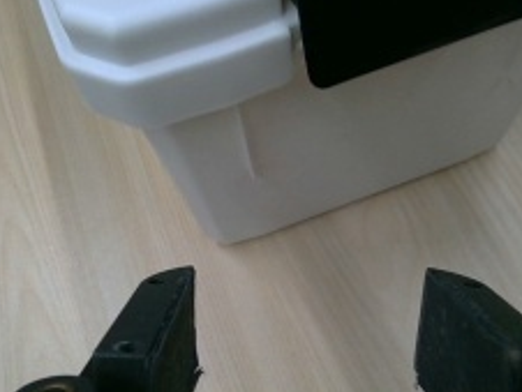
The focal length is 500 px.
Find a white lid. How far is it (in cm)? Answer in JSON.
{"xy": [167, 54], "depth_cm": 11.8}
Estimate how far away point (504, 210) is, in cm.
24.2
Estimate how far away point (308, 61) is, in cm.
12.3
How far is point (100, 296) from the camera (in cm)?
24.9
